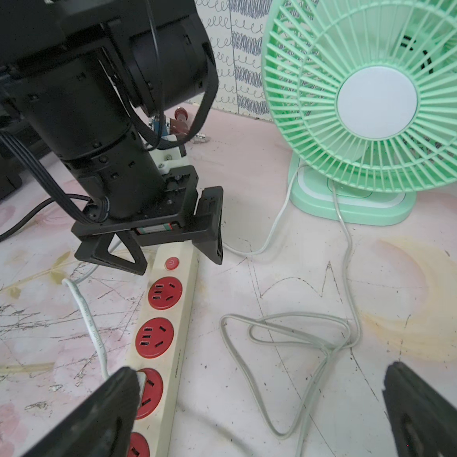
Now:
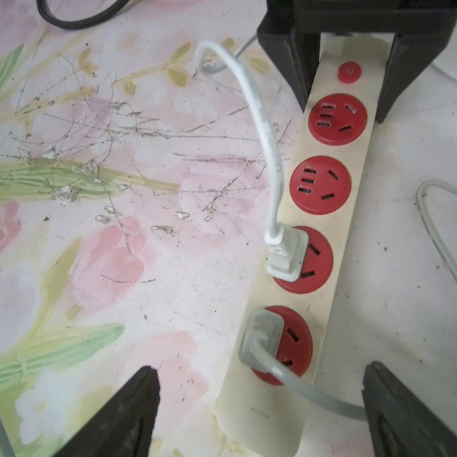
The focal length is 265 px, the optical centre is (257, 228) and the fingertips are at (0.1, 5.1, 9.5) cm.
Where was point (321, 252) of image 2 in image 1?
[155, 383]
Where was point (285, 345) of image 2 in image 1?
out of view
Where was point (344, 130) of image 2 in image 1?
[169, 299]
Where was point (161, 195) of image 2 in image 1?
[37, 376]
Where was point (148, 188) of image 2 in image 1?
[25, 373]
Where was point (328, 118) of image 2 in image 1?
[159, 293]
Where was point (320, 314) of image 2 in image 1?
[155, 429]
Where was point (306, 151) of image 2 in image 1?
[146, 316]
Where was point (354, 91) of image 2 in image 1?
[174, 274]
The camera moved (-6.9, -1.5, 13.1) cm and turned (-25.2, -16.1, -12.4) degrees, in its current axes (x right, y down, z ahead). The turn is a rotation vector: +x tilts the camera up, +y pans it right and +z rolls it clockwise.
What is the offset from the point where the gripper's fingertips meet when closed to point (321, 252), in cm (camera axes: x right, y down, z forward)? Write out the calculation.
Same point in image 1: (155, 383)
Lens distortion: small
Corrected for the turn = (155, 383) rotated by (25.2, 16.1, 12.4) degrees = (228, 234)
Parallax in x = 228 - 321 = -93 px
Pixels from centre = 228 - 257 = -29 px
Depth = (focal length × move right - pixels from centre × move ahead) / parallax = (265 × (-6.9) - (-29) × 13.1) / (-93) = (-1828.5 - (-379.9)) / (-93) = -1448.6 / (-93) = 15.6 cm
Right of the camera = (x - centre x) × depth / focal length = (321 - 257) × 15.6 / 265 = 3.8 cm
Down from the camera = (y - centre y) × depth / focal length = (252 - 228) × 15.6 / 265 = 1.4 cm
From the fingertips = (right, down, depth) - fingertips = (3.8, 1.4, 15.6) - (0.1, 5.1, 9.5) = (3.7, -3.7, 6.1) cm
If I closed now, would that point be between the fingertips? no
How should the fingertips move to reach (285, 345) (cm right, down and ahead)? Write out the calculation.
Same point in image 1: out of view, so can't triangulate
Depth ≈ 13.5 cm
Right of the camera ≈ 1.4 cm
Down from the camera ≈ 5.6 cm
From the fingertips = (right, down, depth) - fingertips = (1.4, 5.6, 13.5) - (0.1, 5.1, 9.5) = (1.3, 0.5, 4.0) cm
If I closed now, would that point be between the fingertips? no
